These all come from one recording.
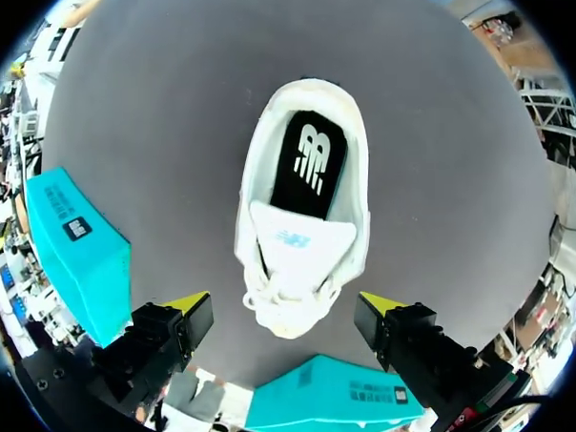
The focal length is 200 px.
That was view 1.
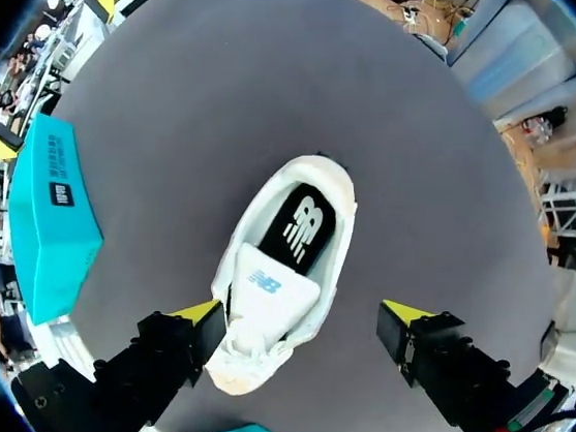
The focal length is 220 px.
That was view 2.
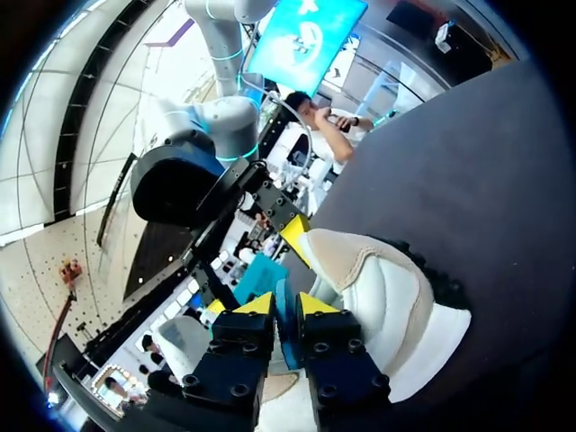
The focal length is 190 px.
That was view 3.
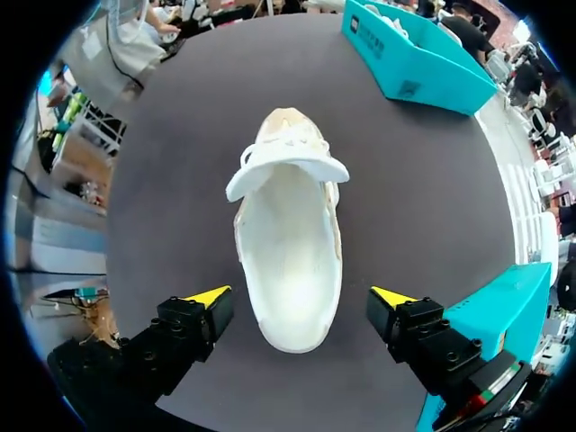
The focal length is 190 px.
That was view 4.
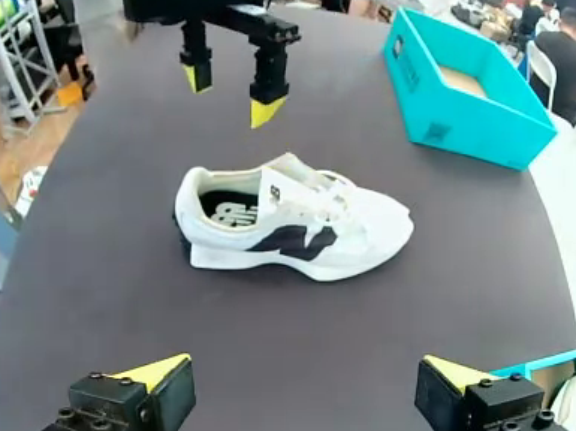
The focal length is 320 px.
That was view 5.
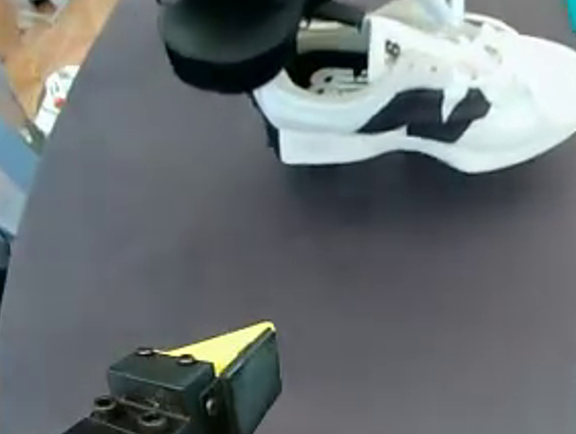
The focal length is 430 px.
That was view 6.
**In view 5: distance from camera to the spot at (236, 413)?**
Roughly 29.0 centimetres.

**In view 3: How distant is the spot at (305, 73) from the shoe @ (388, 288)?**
Roughly 163.0 centimetres.

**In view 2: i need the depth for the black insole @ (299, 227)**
Roughly 21.0 centimetres.

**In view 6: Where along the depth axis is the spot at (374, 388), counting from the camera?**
Roughly 32.9 centimetres.

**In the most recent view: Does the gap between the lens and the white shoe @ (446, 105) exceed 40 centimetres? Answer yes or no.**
No.

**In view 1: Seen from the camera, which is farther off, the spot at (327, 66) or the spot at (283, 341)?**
The spot at (283, 341).

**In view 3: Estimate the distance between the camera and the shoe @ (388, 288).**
Roughly 7.3 centimetres.

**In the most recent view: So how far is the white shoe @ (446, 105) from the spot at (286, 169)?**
Roughly 17.3 centimetres.

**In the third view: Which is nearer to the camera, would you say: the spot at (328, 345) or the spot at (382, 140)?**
The spot at (328, 345).

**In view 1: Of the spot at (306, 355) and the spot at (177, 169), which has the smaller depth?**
The spot at (177, 169).

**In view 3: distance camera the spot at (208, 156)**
Roughly 19.2 centimetres.

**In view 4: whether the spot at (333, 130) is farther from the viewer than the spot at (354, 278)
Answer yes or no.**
Yes.

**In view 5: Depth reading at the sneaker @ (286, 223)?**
Roughly 32.0 centimetres.

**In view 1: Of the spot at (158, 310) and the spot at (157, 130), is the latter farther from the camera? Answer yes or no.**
Yes.

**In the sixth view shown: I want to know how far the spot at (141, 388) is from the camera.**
Roughly 7.9 centimetres.

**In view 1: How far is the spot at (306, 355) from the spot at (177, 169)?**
Roughly 39.1 centimetres.

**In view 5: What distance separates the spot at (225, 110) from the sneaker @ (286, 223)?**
Roughly 30.8 centimetres.

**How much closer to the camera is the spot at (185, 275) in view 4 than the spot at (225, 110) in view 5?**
29.0 centimetres.

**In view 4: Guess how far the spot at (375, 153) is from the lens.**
Roughly 27.1 centimetres.

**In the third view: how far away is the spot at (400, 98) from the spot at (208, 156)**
Roughly 207.0 centimetres.

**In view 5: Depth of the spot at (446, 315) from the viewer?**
Roughly 37.3 centimetres.

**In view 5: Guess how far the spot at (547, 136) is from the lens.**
Roughly 45.7 centimetres.

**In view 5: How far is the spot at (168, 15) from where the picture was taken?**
Roughly 15.6 centimetres.

